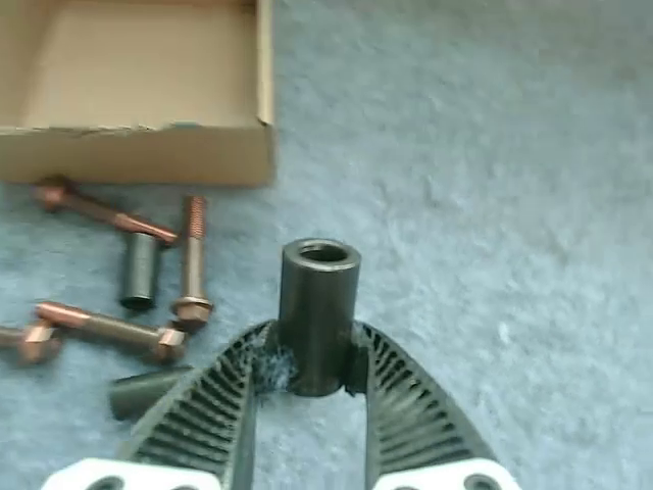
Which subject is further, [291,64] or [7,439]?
[291,64]

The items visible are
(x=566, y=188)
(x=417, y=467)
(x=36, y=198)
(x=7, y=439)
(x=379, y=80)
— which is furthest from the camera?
(x=379, y=80)

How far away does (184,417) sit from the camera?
3.40 inches

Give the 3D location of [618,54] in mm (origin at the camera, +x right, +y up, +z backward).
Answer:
(202, 138, -332)

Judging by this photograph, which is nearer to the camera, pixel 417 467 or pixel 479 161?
pixel 417 467

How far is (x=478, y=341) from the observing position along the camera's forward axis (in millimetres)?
234

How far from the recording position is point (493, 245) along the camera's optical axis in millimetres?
258

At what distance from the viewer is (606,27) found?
344 mm

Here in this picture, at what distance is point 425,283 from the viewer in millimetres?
245

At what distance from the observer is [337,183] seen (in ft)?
0.880

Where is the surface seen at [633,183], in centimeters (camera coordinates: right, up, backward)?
(18.1, 3.8, -28.4)

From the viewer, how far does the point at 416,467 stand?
7.8cm

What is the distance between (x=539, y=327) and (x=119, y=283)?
0.216 metres

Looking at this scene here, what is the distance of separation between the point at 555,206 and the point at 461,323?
9.6cm

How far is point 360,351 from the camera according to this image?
11.2 centimetres

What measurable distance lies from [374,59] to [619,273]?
0.200 metres

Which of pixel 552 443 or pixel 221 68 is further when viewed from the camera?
pixel 221 68

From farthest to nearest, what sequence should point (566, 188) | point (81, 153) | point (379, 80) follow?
point (379, 80) → point (566, 188) → point (81, 153)

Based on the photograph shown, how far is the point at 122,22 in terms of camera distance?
12.01 inches

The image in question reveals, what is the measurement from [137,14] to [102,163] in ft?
0.444

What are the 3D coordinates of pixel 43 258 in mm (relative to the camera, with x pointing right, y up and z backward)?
(-151, -7, -236)

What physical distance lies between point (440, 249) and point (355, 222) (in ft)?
0.162

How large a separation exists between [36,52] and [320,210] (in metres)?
0.203
